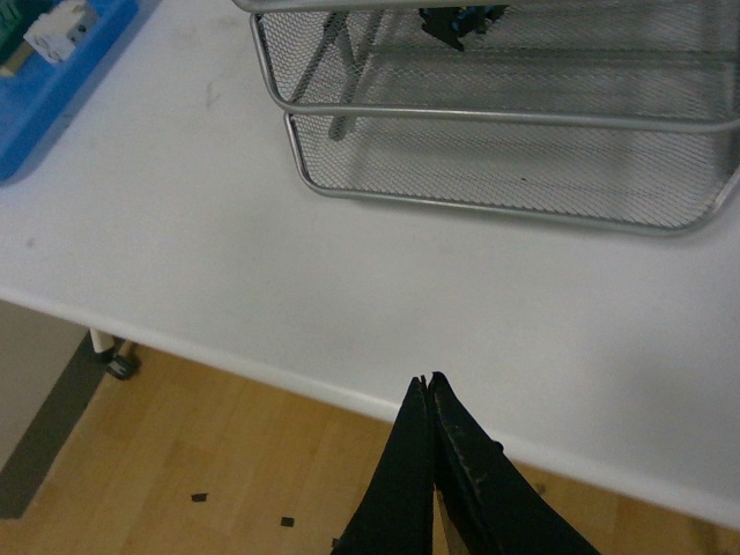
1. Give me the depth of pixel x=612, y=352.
roughly 24.9 cm
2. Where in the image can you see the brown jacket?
This image doesn't seem to have a brown jacket in it.
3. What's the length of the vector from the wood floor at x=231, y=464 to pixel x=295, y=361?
roughly 83.4 cm
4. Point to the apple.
I can't see the apple here.
